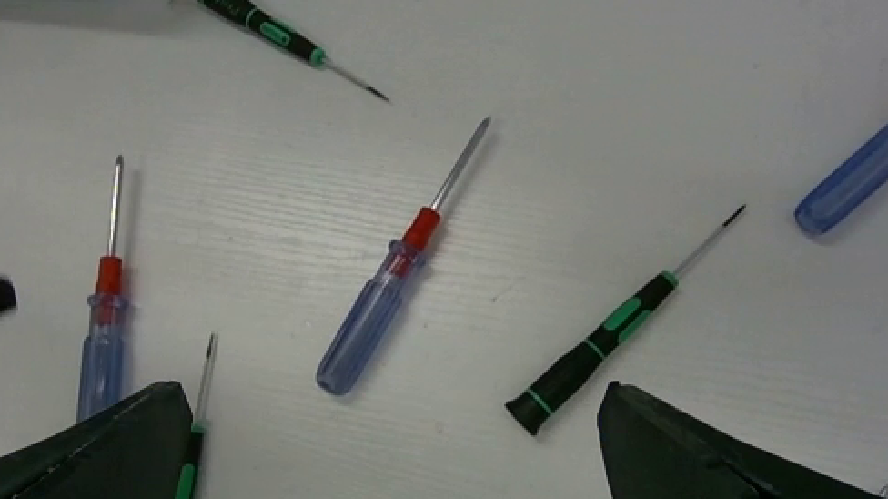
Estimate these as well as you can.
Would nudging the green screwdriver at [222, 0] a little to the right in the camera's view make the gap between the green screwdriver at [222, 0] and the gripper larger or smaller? smaller
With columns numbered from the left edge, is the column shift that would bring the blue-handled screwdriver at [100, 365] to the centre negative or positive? positive
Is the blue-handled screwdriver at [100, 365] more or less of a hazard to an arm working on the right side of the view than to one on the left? less
